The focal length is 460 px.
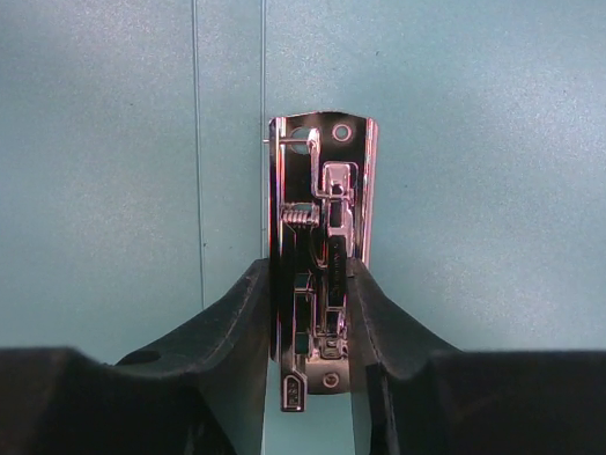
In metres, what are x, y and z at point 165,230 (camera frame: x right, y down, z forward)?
(-0.046, 0.001, 0.156)

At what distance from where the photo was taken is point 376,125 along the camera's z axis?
0.452 ft

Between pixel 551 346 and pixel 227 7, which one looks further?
pixel 551 346

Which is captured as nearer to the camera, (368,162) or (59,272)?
(368,162)

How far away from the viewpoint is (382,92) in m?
0.138

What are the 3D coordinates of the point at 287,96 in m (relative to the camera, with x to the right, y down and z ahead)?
(-0.005, -0.041, 0.141)

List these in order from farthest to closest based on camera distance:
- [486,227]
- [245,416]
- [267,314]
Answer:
[486,227] → [267,314] → [245,416]

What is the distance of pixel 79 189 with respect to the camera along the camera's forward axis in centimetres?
15.5

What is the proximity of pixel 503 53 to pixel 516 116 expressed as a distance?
0.76 inches

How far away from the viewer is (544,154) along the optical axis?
5.46 inches

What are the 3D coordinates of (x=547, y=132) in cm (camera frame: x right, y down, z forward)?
(7.7, -3.0, 13.7)

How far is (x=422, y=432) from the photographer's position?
0.145 feet

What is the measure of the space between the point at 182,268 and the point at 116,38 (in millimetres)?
76

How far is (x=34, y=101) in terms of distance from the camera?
148 mm

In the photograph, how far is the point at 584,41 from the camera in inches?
5.08

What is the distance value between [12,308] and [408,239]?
144mm

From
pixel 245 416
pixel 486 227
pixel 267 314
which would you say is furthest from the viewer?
pixel 486 227

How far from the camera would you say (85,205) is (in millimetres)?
157

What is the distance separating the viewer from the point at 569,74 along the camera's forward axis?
5.19 inches

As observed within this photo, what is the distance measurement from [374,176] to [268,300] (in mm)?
51

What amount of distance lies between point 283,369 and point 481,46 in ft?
0.378

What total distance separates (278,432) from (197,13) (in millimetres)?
149
